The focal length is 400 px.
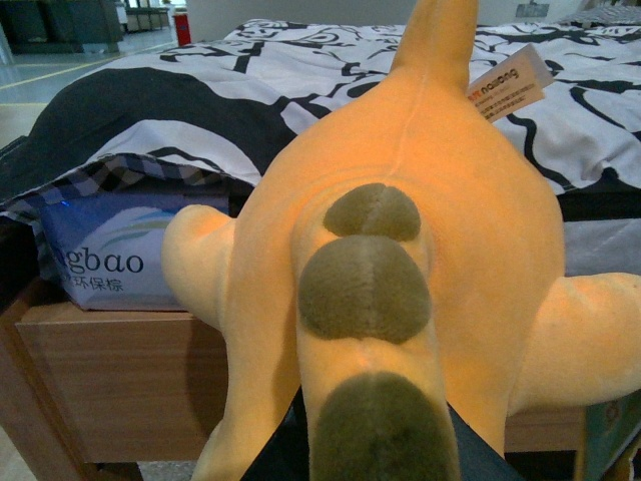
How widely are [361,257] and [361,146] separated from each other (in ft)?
0.25

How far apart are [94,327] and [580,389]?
1.016 ft

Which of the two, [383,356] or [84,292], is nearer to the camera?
[383,356]

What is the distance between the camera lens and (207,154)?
0.24 metres

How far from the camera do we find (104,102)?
256 millimetres

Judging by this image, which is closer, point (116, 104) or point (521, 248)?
point (521, 248)

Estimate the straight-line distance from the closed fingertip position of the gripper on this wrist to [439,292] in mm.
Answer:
25

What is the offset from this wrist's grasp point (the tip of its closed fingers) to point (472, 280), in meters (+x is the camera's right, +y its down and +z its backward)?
(0.033, -0.013, -0.008)

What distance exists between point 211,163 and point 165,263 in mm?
89

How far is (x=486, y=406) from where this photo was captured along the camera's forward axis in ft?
0.35

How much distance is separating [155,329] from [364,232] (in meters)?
0.28

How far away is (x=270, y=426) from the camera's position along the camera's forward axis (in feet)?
0.35

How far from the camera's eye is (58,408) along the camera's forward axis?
34.0 centimetres

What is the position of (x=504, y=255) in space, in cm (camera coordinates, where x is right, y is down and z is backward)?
(5.4, 0.3, -11.6)

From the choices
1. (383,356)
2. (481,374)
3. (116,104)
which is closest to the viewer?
(383,356)

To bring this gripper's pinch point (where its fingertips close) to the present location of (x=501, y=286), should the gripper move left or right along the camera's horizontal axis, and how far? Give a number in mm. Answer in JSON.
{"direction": "right", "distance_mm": 44}

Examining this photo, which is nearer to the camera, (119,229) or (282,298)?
(282,298)

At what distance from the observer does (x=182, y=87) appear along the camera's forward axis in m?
0.28

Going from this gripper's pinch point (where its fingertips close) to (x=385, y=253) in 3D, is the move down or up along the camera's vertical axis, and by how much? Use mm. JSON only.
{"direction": "up", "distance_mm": 21}

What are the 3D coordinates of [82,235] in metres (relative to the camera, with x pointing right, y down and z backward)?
(-0.160, -0.006, -0.266)

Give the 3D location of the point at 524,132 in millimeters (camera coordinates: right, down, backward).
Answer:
(143, -79, -278)

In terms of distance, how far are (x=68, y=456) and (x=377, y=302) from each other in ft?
1.39

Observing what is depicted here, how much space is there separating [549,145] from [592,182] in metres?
0.04

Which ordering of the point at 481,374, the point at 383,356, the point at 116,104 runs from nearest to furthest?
the point at 383,356
the point at 481,374
the point at 116,104

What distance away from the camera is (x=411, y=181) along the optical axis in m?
0.12

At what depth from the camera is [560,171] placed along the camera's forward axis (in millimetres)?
273

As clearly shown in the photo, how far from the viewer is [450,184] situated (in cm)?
12.1
